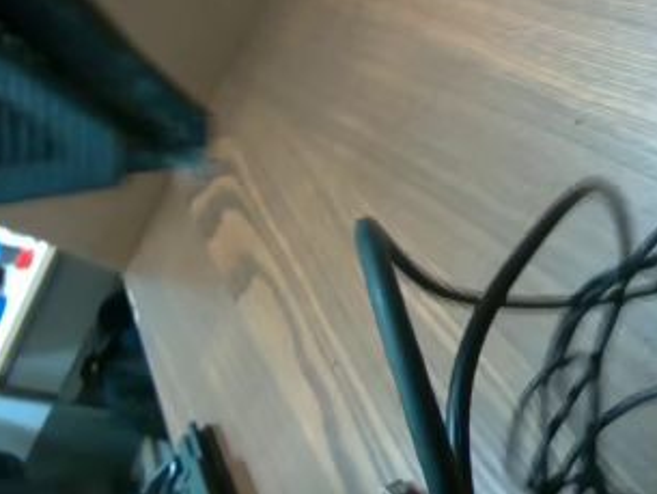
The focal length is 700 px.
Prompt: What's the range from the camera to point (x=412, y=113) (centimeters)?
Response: 49.9 centimeters.

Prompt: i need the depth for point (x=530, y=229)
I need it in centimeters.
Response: Point (x=530, y=229) sits about 36.0 centimeters away.

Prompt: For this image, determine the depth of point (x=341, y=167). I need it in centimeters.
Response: Looks like 56.1 centimeters.

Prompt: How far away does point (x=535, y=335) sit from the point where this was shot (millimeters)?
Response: The camera is 333 millimeters from point (x=535, y=335).

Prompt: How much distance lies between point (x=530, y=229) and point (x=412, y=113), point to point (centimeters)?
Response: Best guess: 16.9 centimeters.

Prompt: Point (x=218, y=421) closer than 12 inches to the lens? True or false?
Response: false

